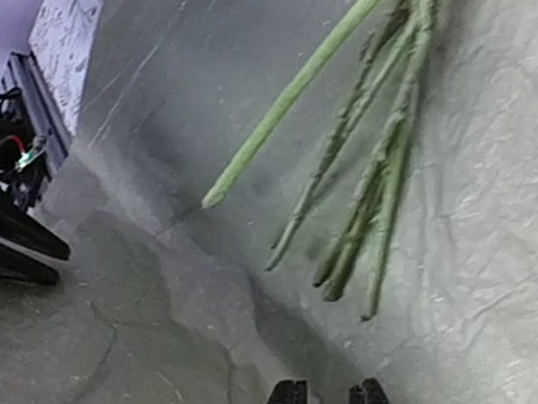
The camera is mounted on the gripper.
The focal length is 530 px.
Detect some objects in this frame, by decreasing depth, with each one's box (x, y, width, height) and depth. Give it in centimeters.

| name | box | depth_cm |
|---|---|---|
| green flower stem | [266, 23, 147, 246] | 23.4 |
| green flower stem | [323, 164, 62, 138] | 23.0 |
| green flower stem | [362, 85, 59, 235] | 22.1 |
| green flower stem | [312, 161, 70, 125] | 21.8 |

